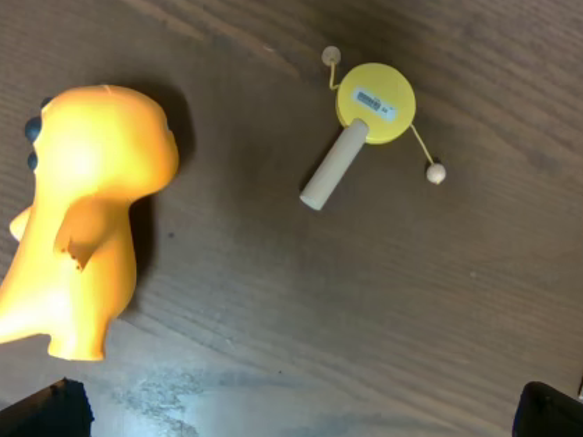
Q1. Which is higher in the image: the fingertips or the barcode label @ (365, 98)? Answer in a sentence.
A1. The barcode label @ (365, 98) is higher in the image.

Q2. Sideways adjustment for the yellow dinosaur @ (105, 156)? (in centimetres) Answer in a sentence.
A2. Measured left/right from the fingertips, the yellow dinosaur @ (105, 156) sits 9.0 cm left.

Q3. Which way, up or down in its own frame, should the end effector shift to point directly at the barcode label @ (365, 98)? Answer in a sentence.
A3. In the gripper's own frame, pointing straight at the barcode label @ (365, 98) requires the gripper to move up.

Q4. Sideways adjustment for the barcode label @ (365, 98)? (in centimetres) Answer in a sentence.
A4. Measured left/right from the fingertips, the barcode label @ (365, 98) sits 4.2 cm right.

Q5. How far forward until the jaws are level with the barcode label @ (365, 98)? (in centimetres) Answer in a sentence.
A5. The forward distance from the fingertips along the tool axis to the barcode label @ (365, 98) is 21.8 cm.

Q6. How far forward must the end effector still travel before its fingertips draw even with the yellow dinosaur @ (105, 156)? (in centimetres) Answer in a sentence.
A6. The forward distance from the fingertips along the tool axis to the yellow dinosaur @ (105, 156) is 14.0 cm.

